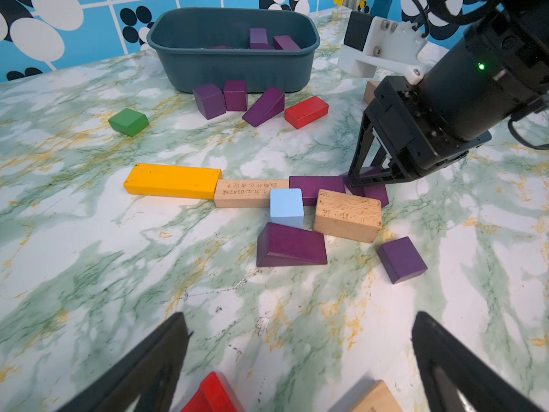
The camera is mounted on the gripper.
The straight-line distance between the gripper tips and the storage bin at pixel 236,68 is 32.6 centimetres.
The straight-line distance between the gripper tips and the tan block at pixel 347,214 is 12.8 centimetres.
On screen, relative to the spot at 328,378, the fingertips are higher.
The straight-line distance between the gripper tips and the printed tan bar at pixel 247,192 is 15.6 centimetres.
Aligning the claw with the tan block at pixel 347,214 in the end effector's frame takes 4.7 centimetres right and 2.3 centimetres down.
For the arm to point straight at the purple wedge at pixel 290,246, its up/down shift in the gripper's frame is 4.0 centimetres down.
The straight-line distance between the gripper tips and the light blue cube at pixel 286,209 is 11.9 centimetres.
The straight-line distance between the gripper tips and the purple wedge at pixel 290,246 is 10.5 centimetres.
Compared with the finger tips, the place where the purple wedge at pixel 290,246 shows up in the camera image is higher.
